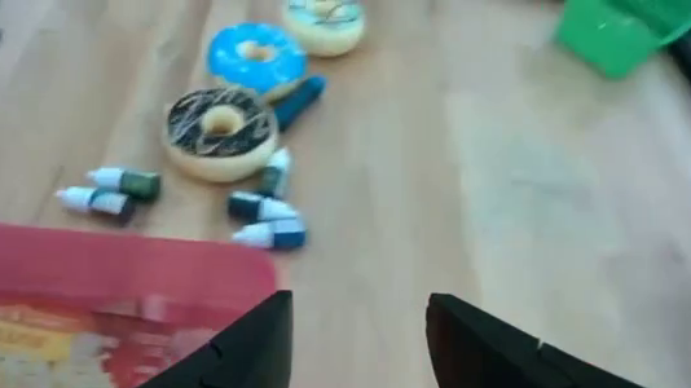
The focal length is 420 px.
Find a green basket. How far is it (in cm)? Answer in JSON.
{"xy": [614, 31], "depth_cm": 42.4}
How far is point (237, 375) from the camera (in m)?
0.063
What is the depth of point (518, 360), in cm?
6.8
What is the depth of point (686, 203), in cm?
37.5
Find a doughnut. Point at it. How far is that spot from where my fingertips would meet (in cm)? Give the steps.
Where the fingertips would meet: pixel (358, 306), depth ≈ 10.9 cm
Doughnut: pixel (221, 124), depth ≈ 30.9 cm
Ahead = object depth − fingertip depth = 30.9 − 10.9 = 20.0 cm
Right of the fingertips ≈ -8.1 cm
Down from the fingertips ≈ -10.0 cm
Total distance = √(ahead² + right² + down²) = √(20.0² + (-8.1)² + (-10.0)²) = 23.8 cm
